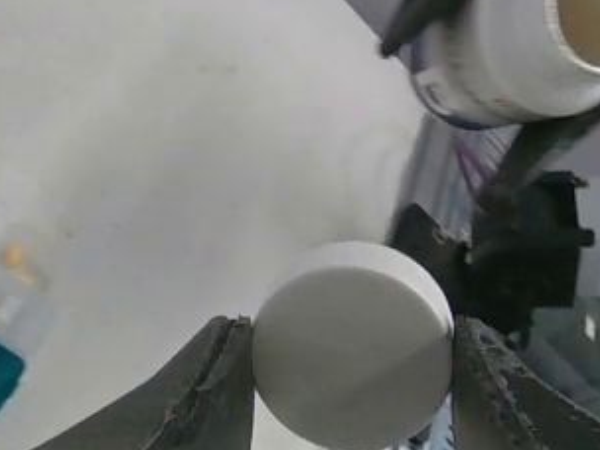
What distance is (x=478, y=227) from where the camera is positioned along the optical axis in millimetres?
483

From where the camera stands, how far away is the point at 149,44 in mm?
502

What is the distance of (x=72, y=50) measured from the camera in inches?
17.86

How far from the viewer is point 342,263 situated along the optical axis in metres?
0.138

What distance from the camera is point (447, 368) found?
139 millimetres

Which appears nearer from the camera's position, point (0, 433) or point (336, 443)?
point (336, 443)

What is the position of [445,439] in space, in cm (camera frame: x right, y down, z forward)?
(10.2, 15.1, 53.6)

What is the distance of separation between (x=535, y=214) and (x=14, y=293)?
298mm

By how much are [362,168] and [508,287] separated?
0.550 ft

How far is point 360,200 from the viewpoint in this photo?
0.586 m

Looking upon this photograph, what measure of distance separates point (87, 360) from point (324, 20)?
0.396 m

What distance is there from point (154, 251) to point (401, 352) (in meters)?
0.308

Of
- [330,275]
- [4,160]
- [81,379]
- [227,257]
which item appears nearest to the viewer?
[330,275]

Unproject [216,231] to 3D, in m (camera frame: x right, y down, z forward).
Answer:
(-0.049, 0.004, 0.469)

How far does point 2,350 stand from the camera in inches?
12.79

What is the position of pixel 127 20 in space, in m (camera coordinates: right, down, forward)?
(-0.108, -0.128, 0.497)

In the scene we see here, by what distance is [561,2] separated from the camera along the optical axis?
0.211m

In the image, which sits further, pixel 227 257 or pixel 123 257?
pixel 227 257

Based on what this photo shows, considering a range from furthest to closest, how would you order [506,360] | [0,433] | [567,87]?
[0,433] > [567,87] > [506,360]

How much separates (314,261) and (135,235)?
30.0 centimetres

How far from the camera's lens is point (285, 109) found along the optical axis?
1.869ft

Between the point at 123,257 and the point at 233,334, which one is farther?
the point at 123,257
